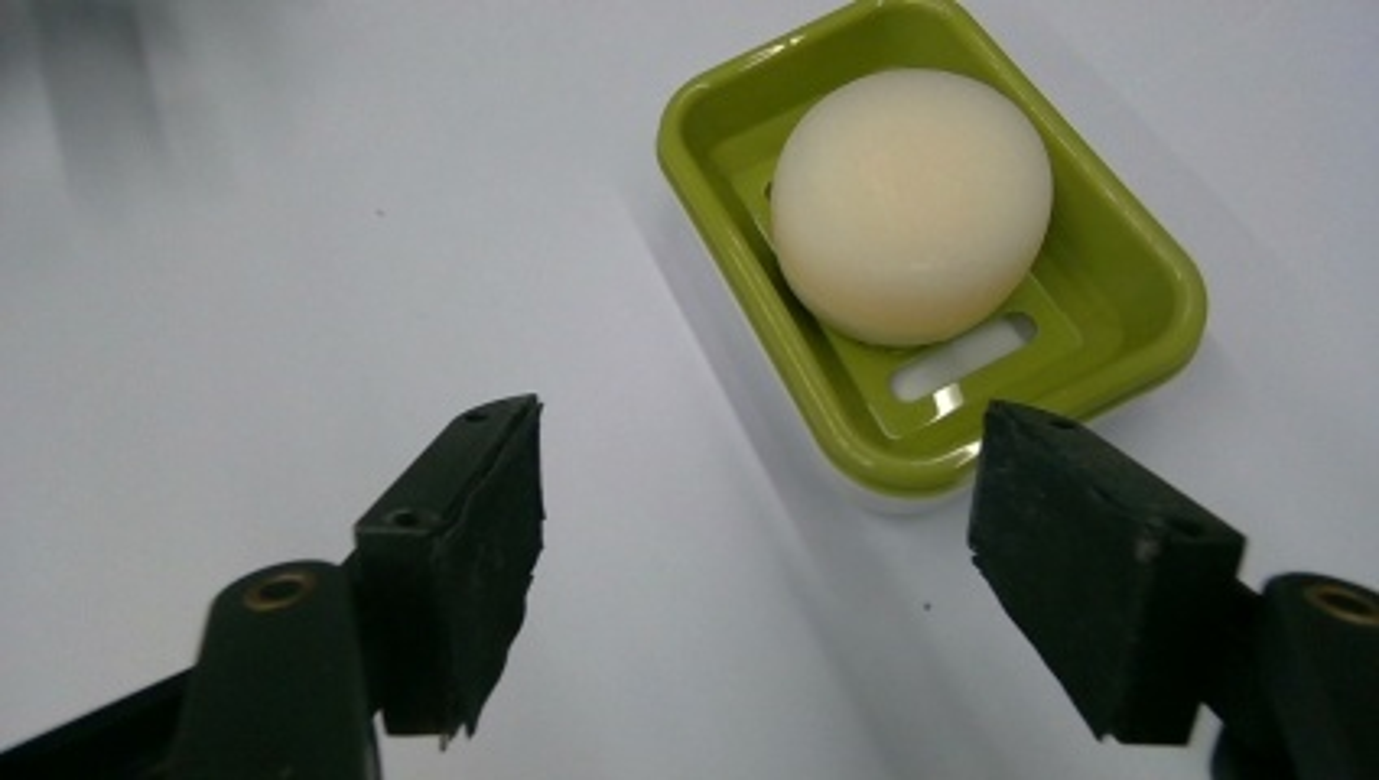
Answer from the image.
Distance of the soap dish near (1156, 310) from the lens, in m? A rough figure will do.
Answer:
About 0.16 m.
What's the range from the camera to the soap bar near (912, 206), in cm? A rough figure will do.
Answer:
About 16 cm.
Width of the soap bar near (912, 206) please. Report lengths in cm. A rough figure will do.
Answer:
About 6 cm.
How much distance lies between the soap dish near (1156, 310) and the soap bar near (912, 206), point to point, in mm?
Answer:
About 62 mm.
